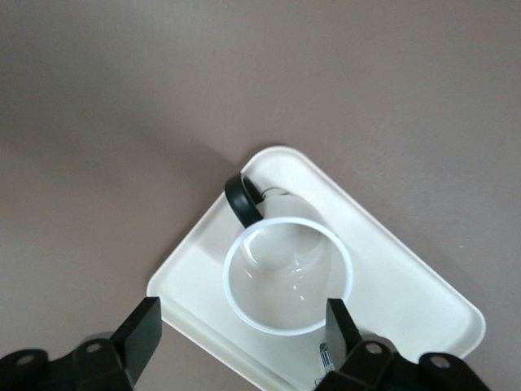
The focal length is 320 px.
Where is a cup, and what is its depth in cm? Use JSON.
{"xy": [286, 264], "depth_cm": 31.4}
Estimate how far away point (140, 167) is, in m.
0.296
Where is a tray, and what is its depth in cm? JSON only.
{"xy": [400, 301], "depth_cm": 32.5}
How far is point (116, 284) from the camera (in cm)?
32.6
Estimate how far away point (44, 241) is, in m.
0.315
